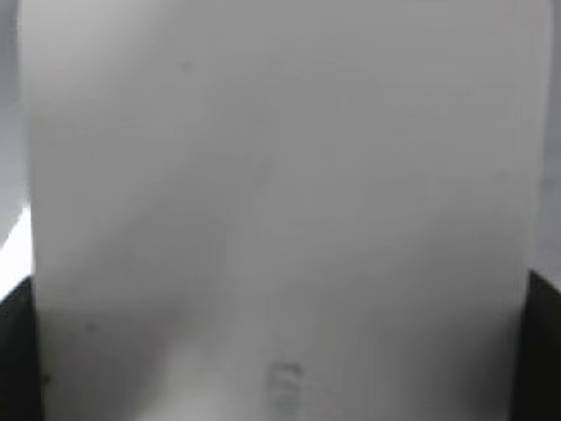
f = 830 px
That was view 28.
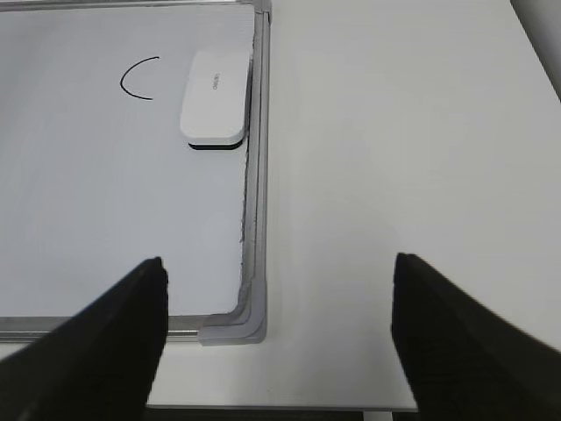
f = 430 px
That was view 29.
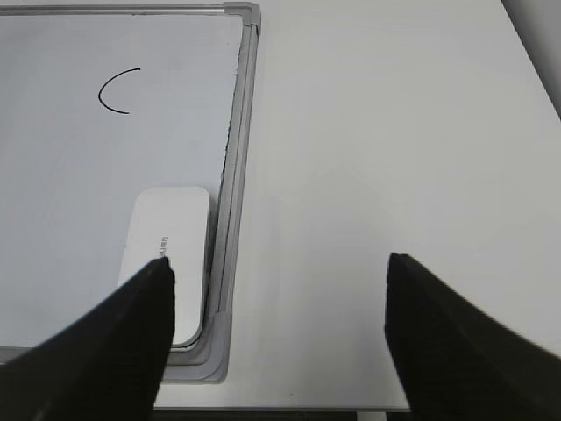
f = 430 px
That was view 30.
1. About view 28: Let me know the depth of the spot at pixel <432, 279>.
Roughly 10.6 centimetres from the viewpoint.
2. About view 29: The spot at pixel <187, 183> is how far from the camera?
40.3 centimetres from the camera.
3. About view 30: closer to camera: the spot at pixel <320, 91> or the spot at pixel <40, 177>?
The spot at pixel <40, 177> is nearer.
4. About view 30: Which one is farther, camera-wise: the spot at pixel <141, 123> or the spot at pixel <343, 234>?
Probably the spot at pixel <141, 123>.
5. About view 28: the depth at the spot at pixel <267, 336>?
Estimated at 10.8 centimetres.
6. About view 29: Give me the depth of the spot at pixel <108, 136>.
Approximately 44.1 centimetres.
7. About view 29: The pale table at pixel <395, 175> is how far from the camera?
Somewhere near 40.5 centimetres.
